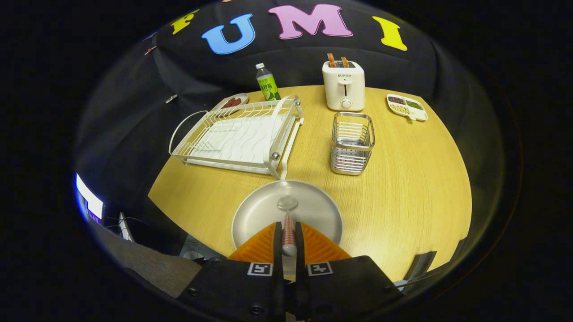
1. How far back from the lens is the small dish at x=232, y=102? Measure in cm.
About 61.5 cm from the camera.
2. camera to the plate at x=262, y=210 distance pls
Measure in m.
Its depth is about 0.257 m.
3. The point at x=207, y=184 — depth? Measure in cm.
I'd say 34.7 cm.
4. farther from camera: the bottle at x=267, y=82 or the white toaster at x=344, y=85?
It's the bottle.
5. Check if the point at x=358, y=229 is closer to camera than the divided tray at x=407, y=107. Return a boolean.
true
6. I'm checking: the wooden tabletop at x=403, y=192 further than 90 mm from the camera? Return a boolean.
true
